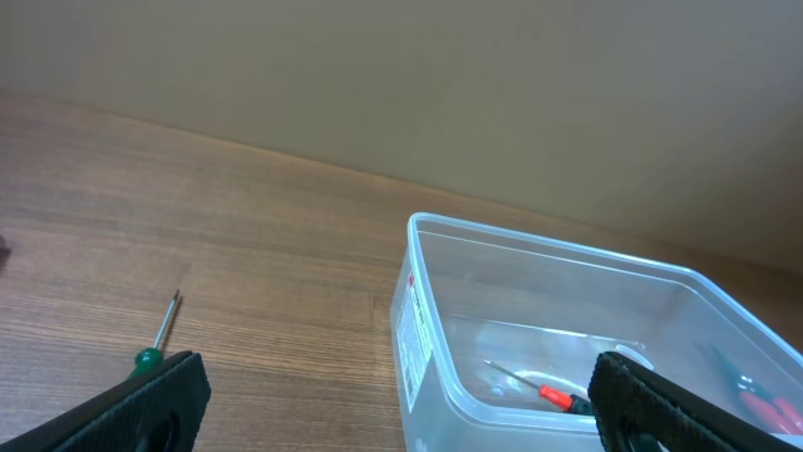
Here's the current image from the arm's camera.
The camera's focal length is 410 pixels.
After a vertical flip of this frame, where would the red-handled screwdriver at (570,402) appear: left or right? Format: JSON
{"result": "right"}
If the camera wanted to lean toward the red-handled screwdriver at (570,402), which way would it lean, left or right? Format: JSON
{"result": "right"}
